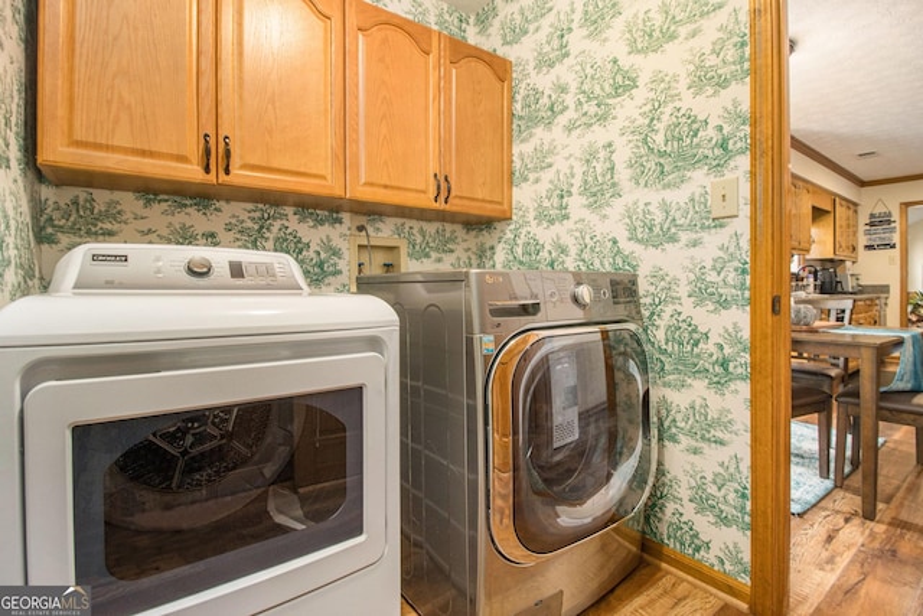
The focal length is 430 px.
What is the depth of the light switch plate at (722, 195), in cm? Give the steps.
Opposite edges: (724, 177), (724, 218)
Physical size ≈ 13.1 cm
Size in pixels = 218 − 177 = 41 px
Distance = focal length × physical size ÷ size in pixels = 430 × 13.1 ÷ 41 = 137.4 cm
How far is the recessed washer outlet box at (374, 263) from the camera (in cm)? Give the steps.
Opposite edges: (348, 261), (407, 261)
Physical size ≈ 27.2 cm
Size in pixels = 407 − 348 = 59 px
Distance = focal length × physical size ÷ size in pixels = 430 × 27.2 ÷ 59 = 198.2 cm
